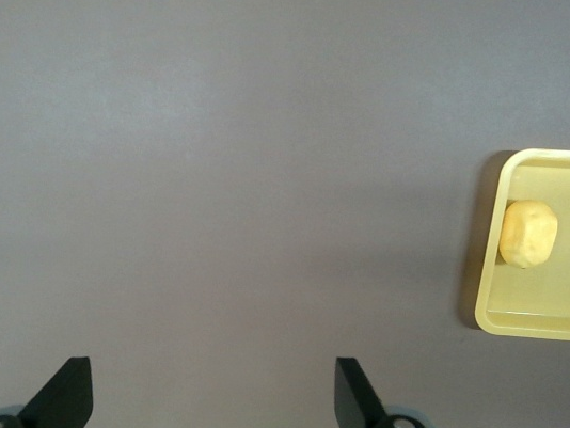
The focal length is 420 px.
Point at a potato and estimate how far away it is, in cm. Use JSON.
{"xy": [527, 234], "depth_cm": 53.9}
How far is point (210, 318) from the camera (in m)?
0.634
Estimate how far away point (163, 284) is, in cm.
63.0
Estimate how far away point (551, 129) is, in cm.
54.3
